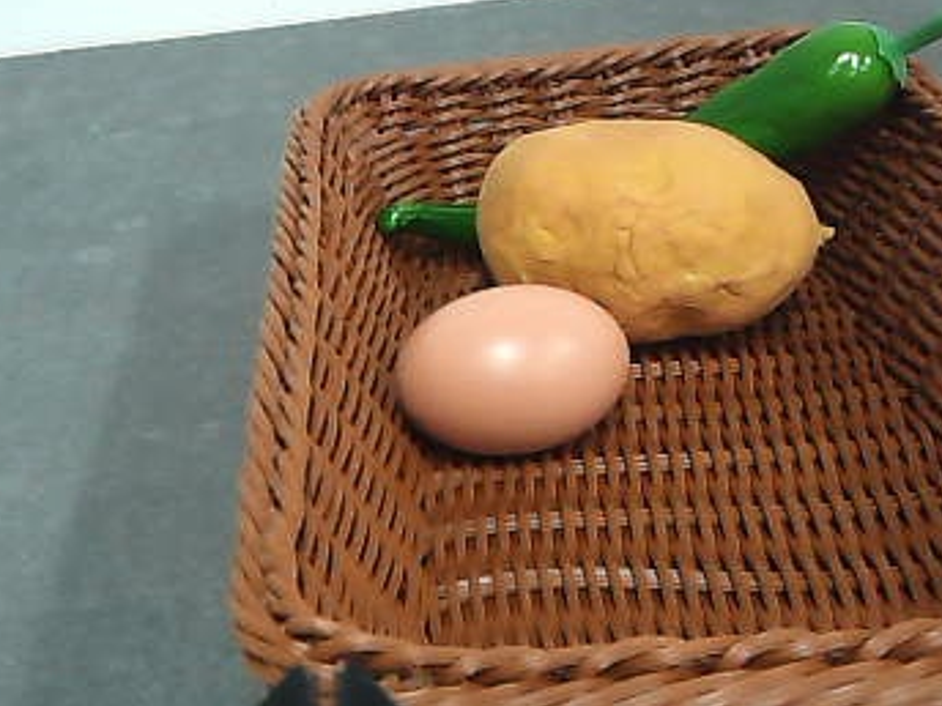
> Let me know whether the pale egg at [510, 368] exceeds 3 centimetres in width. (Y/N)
Y
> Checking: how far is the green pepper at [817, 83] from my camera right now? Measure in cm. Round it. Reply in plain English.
The range from the camera to the green pepper at [817, 83] is 37 centimetres.
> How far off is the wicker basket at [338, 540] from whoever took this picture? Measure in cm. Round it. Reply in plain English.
In this image, the depth of the wicker basket at [338, 540] is roughly 25 centimetres.
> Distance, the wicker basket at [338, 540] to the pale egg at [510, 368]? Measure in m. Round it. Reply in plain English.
The estimated distance from the pale egg at [510, 368] to the wicker basket at [338, 540] is 0.08 metres.
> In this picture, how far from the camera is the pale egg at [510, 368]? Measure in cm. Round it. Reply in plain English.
The distance between the lens and the pale egg at [510, 368] is 31 centimetres.
